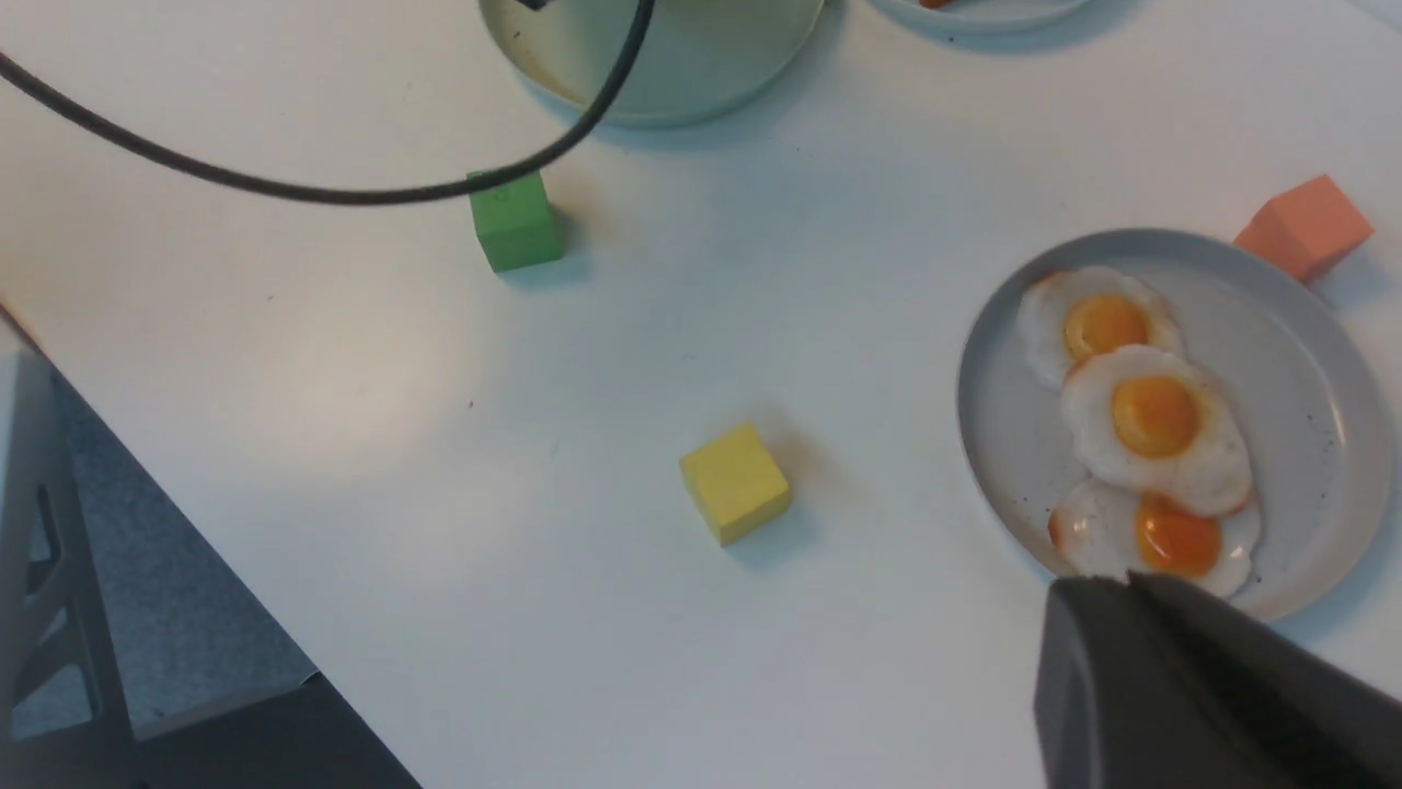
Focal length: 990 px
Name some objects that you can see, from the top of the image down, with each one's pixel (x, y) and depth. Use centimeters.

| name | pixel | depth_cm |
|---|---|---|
| light green plate | [699, 60] | 53.8 |
| green cube | [516, 227] | 46.9 |
| orange cube | [1308, 229] | 45.1 |
| fried egg | [1066, 319] | 46.6 |
| gray plate | [1309, 410] | 45.3 |
| fried egg | [1140, 419] | 43.5 |
| yellow cube | [733, 480] | 41.6 |
| fried egg | [1100, 528] | 43.0 |

